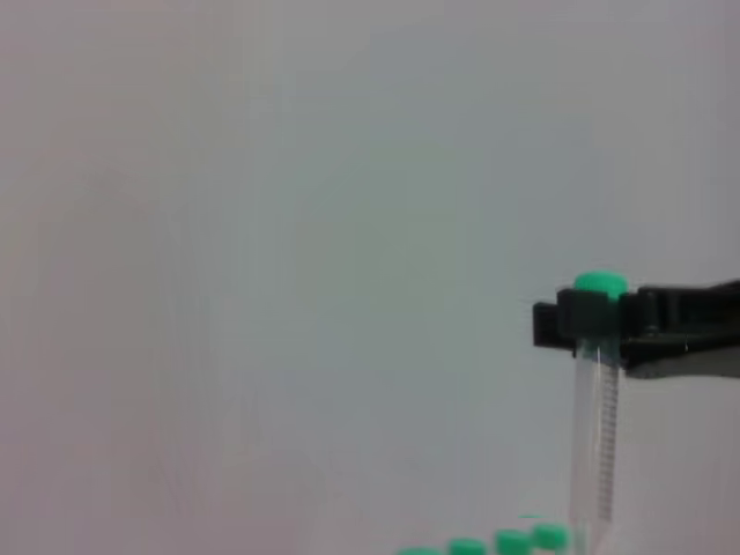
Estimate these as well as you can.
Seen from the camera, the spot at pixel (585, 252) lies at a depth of 0.46 metres.
